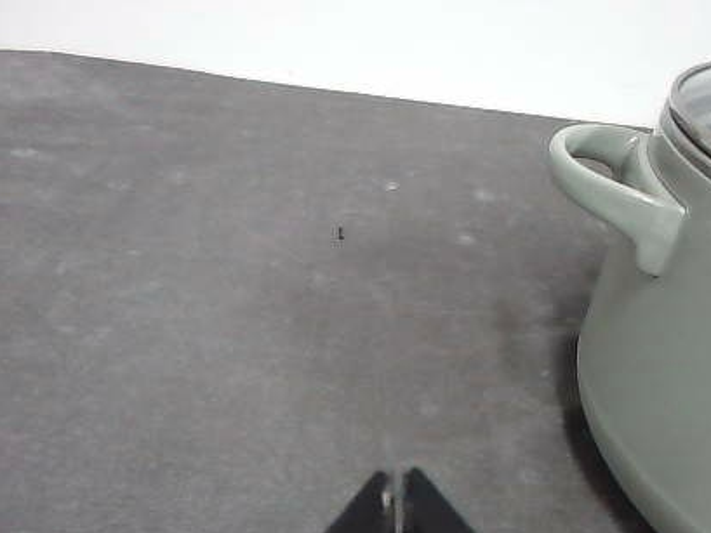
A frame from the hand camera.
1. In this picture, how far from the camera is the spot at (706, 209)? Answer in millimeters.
229 mm
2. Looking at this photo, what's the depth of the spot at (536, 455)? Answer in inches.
12.5 in
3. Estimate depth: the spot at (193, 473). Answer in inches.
11.6 in
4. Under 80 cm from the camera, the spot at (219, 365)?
Yes
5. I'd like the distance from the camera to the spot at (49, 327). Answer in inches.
14.5 in
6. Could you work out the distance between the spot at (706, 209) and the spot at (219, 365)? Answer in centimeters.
21.6 cm
